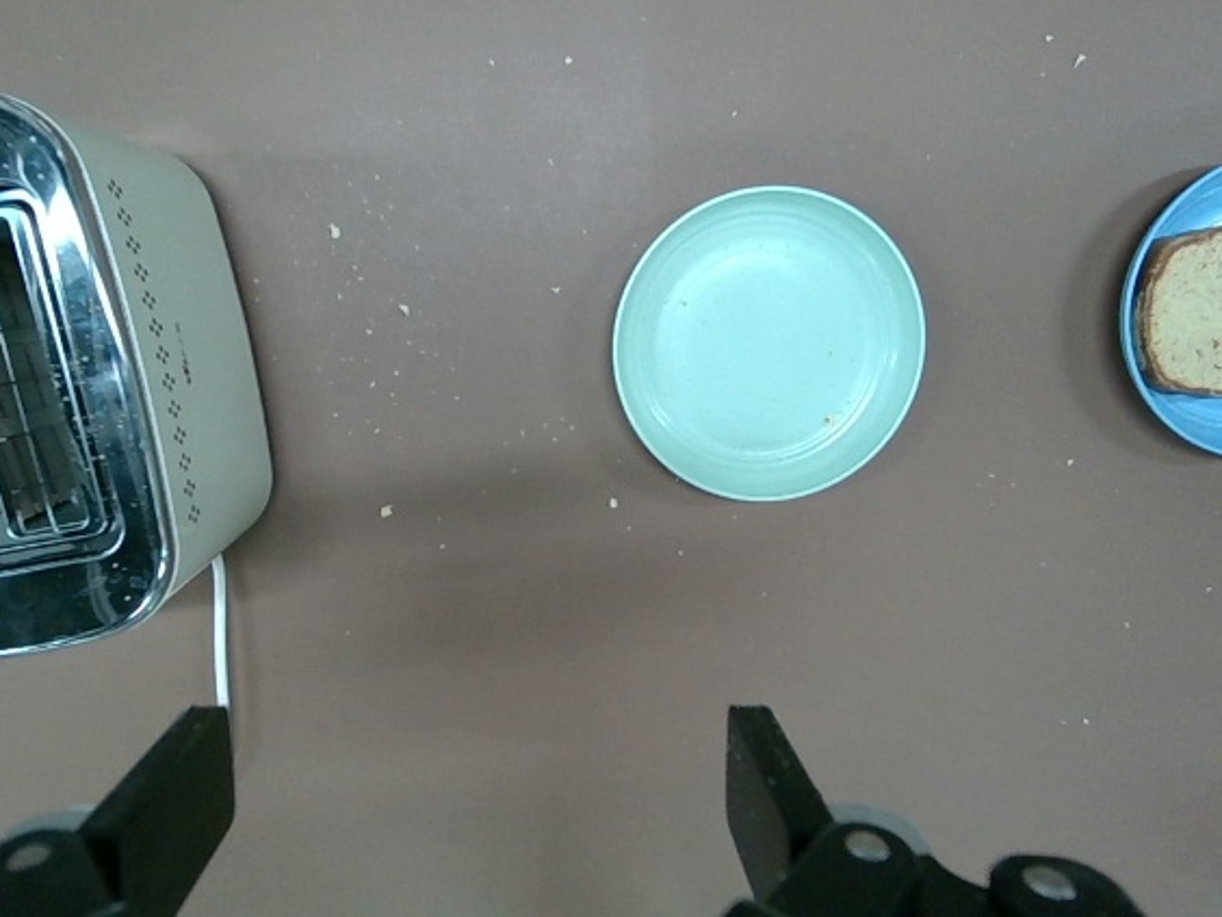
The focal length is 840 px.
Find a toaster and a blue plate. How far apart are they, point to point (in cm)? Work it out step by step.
Toaster: pixel (59, 250), depth: about 35.6 cm
Blue plate: pixel (772, 311), depth: about 54.3 cm
Offset in the image plane: about 35.7 cm
Depth offset = 54.3 - 35.6 = 18.7 cm
Total distance = sqrt(offset in the image plane^2 + depth offset^2) = sqrt(35.7^2 + 18.7^2) = 40.3 cm
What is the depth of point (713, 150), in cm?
53.2
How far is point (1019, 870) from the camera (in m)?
0.10
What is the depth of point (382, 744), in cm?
58.8
